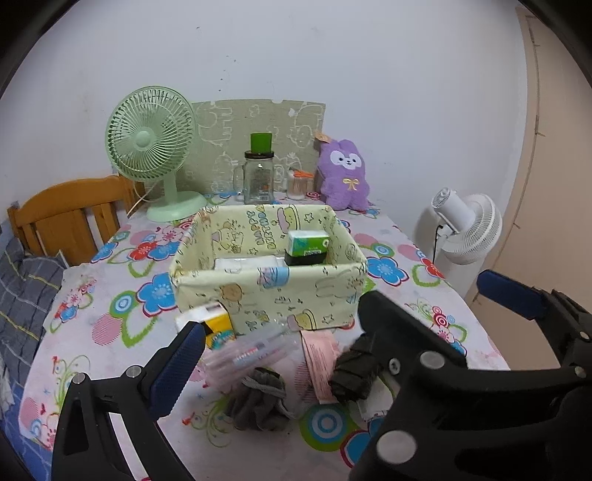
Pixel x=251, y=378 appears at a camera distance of 17.6 centimetres.
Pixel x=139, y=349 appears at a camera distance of 21.0 centimetres.
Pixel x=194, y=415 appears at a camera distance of 16.3 centimetres.
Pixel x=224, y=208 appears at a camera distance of 30.7 centimetres.
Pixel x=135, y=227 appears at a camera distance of 44.8 centimetres.
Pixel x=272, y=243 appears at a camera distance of 34.6 centimetres.
